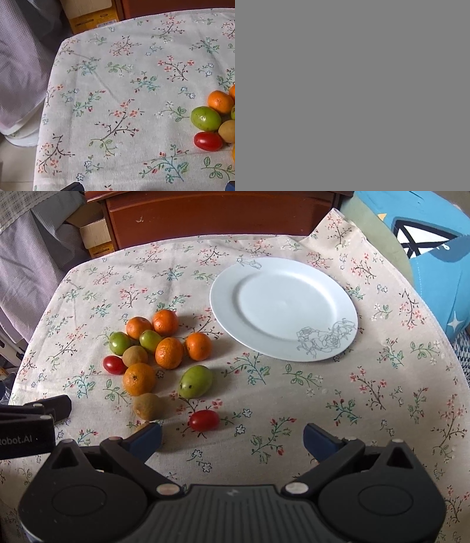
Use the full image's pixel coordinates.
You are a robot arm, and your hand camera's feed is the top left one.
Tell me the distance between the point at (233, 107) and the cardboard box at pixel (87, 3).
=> 42.8 centimetres or so.
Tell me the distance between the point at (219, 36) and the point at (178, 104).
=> 17.2 centimetres or so.
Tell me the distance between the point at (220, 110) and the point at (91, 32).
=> 29.2 centimetres or so.
